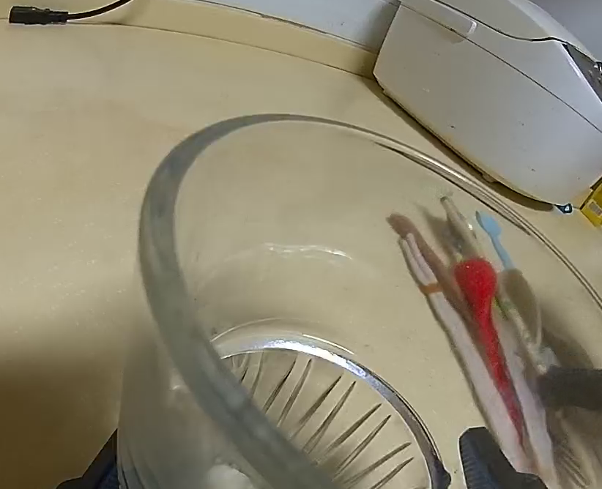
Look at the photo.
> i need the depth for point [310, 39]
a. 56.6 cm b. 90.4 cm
a
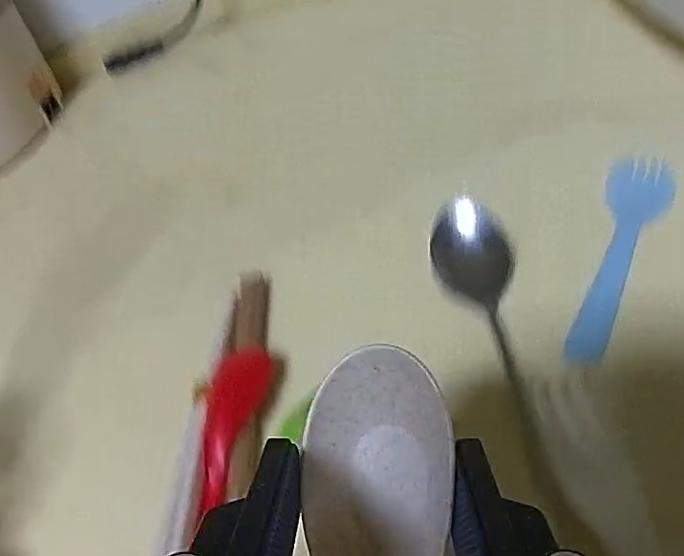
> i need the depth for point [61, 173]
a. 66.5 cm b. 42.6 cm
b
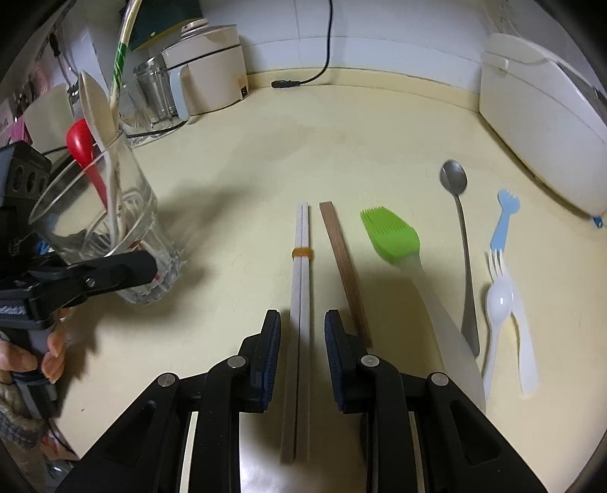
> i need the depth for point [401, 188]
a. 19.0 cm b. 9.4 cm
a
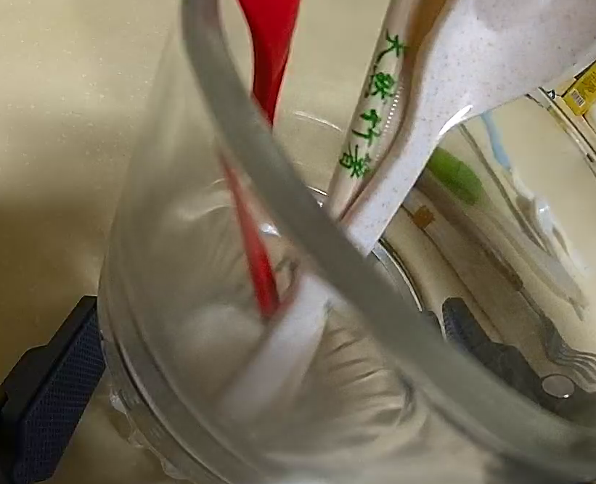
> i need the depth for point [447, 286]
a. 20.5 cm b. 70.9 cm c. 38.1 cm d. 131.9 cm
a
